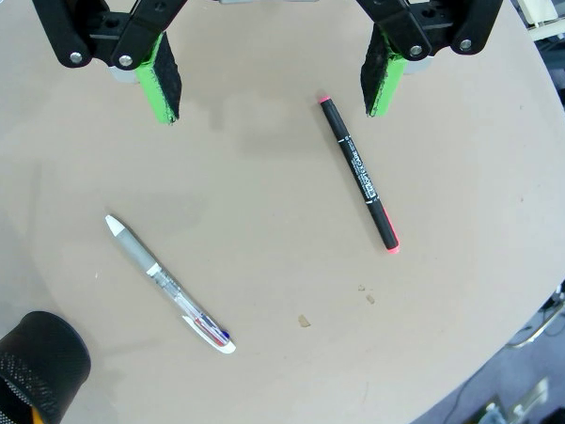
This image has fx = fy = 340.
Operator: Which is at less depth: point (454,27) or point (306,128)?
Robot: Point (454,27) is nearer the lens.
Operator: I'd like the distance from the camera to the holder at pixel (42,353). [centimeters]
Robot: Looks like 18.9 centimetres.
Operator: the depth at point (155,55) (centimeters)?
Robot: Looks like 10.0 centimetres.
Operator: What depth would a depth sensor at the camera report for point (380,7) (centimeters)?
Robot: Depth: 7.6 centimetres.
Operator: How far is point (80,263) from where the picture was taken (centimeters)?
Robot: Maybe 23.3 centimetres.
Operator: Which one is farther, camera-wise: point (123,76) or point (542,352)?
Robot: I'd go with point (542,352).
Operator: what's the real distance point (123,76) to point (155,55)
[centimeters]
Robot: I get 1.4 centimetres.
